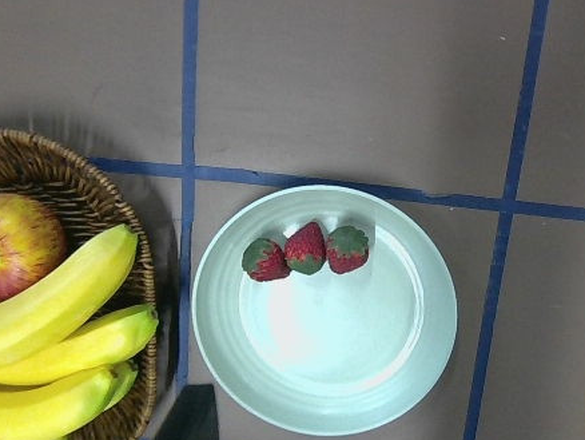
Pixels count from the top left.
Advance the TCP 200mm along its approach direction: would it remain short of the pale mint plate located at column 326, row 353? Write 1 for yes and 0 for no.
1
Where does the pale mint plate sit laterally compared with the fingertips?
44mm to the left
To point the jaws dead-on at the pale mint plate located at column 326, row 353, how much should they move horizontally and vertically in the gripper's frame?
44mm to the left; 116mm down
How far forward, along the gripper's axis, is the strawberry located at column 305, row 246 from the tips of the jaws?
282mm
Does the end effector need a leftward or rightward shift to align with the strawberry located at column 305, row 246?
left
